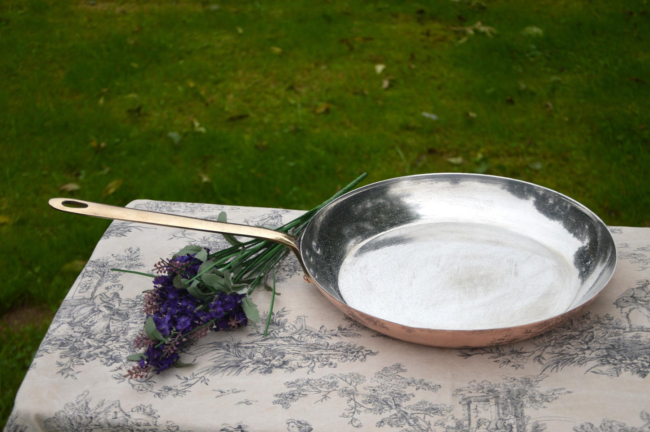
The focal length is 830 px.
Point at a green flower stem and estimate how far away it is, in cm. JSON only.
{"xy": [271, 306], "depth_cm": 81.9}
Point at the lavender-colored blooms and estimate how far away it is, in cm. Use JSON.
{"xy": [182, 315], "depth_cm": 77.7}
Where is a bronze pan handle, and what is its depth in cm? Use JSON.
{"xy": [174, 221], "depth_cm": 79.5}
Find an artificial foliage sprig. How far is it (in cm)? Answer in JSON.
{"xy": [207, 292], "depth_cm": 81.4}
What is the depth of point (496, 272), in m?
0.846
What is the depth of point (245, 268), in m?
0.857
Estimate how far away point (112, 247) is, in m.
0.965
